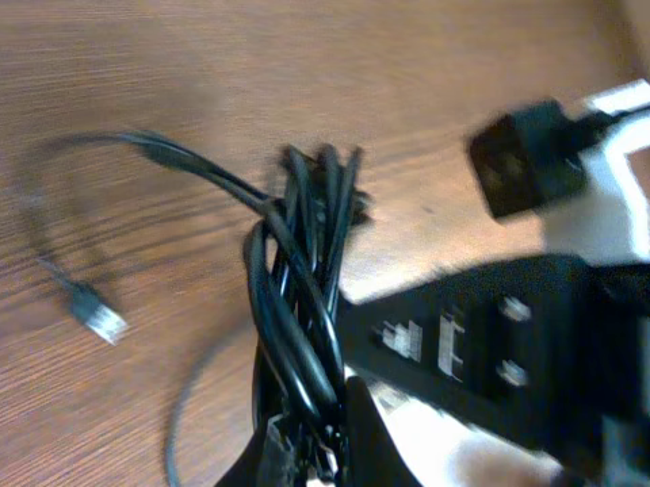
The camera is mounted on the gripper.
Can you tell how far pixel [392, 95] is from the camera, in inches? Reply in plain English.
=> The depth is 14.0 inches.
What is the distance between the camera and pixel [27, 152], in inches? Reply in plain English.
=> Roughly 8.3 inches from the viewpoint.
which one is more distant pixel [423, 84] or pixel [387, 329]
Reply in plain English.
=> Pixel [423, 84] sits farther back.
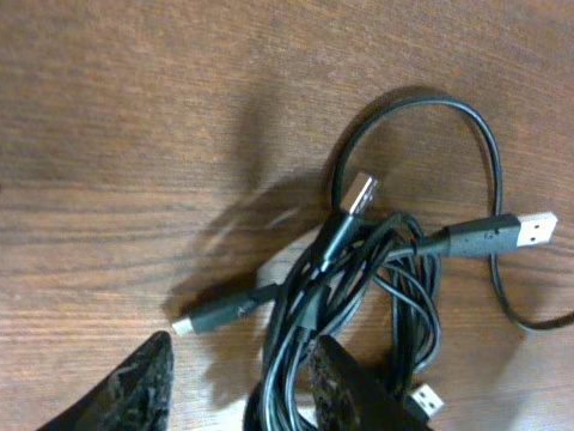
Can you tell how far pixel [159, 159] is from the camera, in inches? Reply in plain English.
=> The depth is 5.0 inches.
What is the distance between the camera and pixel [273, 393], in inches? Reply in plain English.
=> Roughly 5.3 inches from the viewpoint.
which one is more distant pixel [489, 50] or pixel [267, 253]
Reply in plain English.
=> Pixel [489, 50] sits farther back.
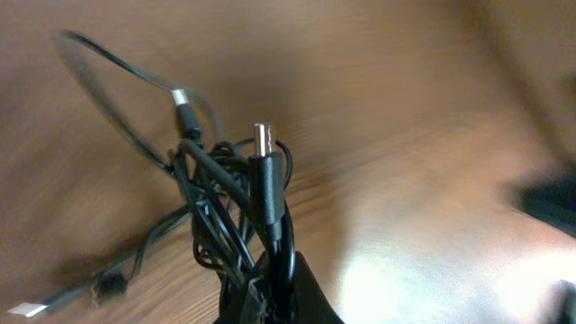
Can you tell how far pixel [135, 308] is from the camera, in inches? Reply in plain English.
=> The depth is 6.7 inches.
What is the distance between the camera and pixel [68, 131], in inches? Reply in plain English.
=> Roughly 6.9 inches from the viewpoint.
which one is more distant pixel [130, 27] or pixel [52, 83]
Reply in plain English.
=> Pixel [130, 27] sits farther back.
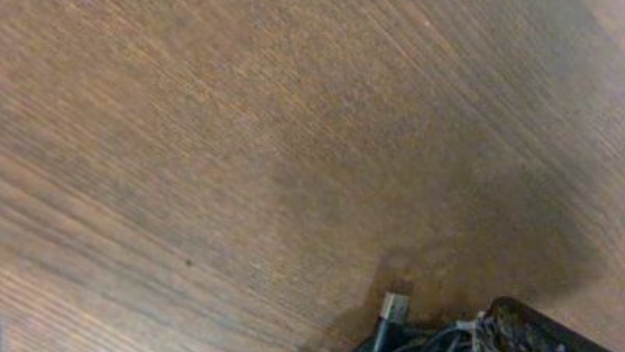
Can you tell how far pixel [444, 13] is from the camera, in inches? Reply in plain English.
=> The depth is 10.2 inches.
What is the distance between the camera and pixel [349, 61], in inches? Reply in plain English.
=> Roughly 9.3 inches from the viewpoint.
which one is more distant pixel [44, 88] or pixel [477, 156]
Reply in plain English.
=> Pixel [477, 156] sits farther back.
